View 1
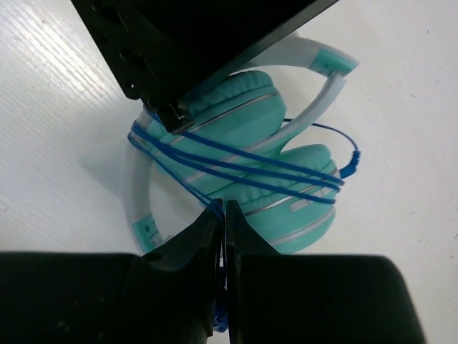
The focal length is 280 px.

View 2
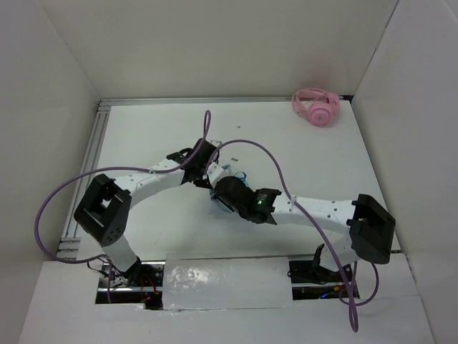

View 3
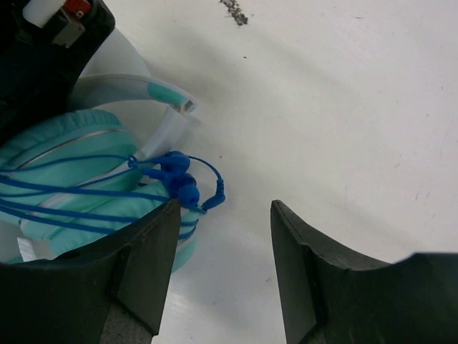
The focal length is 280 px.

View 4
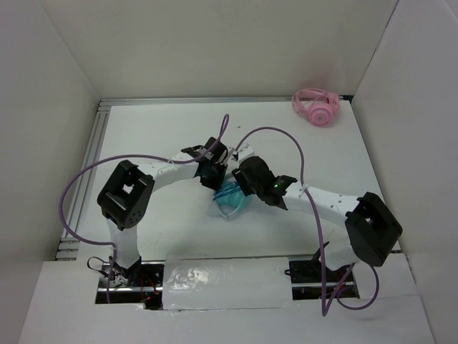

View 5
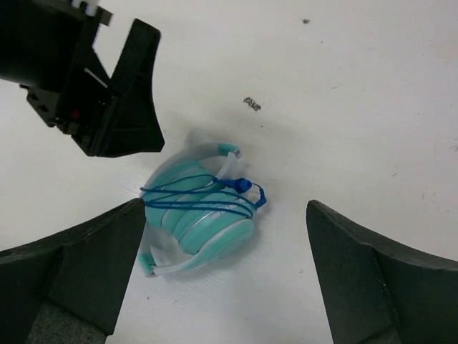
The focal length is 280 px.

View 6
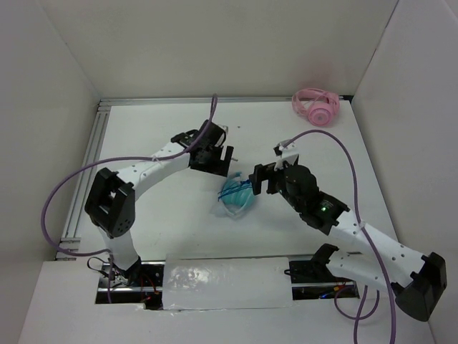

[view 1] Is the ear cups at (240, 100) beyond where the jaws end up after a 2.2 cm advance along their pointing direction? yes
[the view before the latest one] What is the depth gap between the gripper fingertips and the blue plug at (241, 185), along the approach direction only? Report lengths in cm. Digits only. 9.6
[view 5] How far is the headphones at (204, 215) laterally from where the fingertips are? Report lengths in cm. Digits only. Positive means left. 2.5
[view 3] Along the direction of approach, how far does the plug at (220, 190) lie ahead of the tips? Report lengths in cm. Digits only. 5.1
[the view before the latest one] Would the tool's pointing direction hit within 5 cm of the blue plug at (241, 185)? no
